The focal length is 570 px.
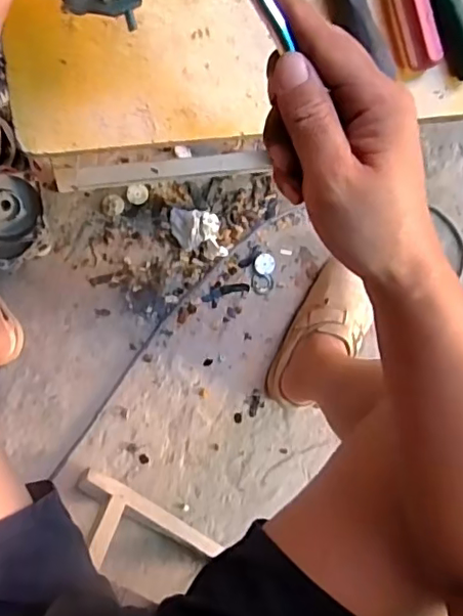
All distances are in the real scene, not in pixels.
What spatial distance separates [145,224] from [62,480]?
1.247ft

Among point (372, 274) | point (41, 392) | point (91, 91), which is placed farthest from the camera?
point (41, 392)

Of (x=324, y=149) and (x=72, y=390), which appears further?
(x=72, y=390)

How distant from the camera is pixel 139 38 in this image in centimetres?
36.4

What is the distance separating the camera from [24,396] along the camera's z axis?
0.785 meters

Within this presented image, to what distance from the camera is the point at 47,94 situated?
351 mm

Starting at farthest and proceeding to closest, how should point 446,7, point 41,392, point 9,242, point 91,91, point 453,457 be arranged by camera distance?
point 41,392
point 9,242
point 446,7
point 91,91
point 453,457

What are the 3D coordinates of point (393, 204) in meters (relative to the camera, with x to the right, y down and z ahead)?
(0.071, -0.046, 0.263)

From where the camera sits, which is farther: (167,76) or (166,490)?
(166,490)

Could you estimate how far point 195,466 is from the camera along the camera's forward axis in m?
0.852

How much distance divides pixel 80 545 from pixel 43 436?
1.105ft

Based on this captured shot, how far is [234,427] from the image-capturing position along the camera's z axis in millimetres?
864

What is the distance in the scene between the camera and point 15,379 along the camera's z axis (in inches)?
30.77

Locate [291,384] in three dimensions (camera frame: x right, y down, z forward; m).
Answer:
(0.081, 0.107, 0.831)

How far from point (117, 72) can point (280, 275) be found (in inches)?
20.52

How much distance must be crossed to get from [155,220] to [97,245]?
0.288 feet

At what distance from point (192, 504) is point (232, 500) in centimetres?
6.1

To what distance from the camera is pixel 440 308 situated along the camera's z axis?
28.7 cm

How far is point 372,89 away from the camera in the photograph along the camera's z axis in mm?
257

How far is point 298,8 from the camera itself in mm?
262

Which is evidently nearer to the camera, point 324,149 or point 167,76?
point 324,149

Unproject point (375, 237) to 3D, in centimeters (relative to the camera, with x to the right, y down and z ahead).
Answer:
(6.4, -3.2, 27.1)

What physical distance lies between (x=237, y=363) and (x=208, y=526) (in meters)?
0.242
